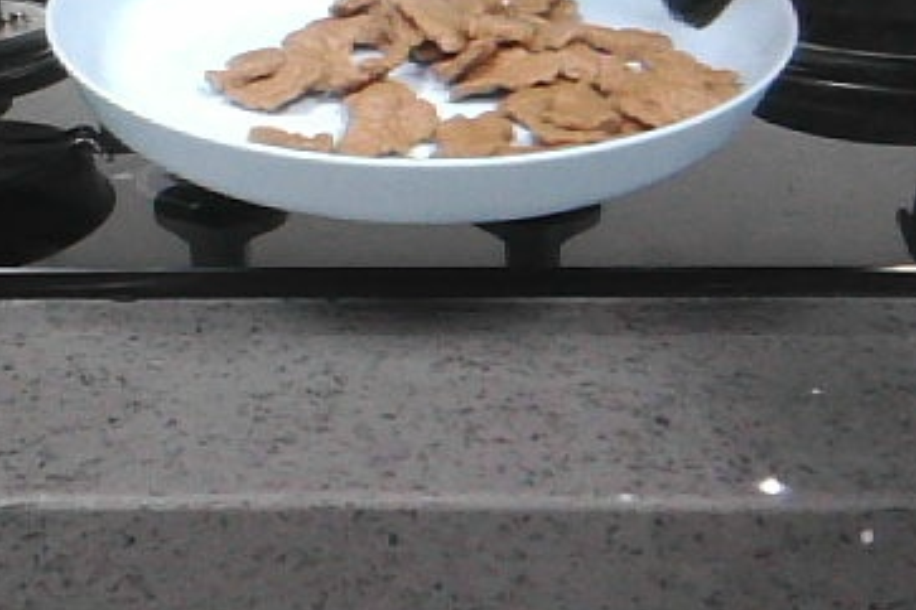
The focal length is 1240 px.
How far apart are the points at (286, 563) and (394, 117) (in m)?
0.103
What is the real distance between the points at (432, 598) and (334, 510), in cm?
2.7
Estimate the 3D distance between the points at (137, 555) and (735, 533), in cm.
11.3
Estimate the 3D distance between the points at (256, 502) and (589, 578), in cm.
6.6
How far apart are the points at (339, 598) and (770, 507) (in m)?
0.083
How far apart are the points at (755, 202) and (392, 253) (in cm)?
24.9
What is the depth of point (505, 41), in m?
0.301
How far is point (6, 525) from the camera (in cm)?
23.6
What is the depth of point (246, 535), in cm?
23.6
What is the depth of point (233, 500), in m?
0.233
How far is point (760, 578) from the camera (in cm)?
23.8
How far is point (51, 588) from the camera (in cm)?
24.1
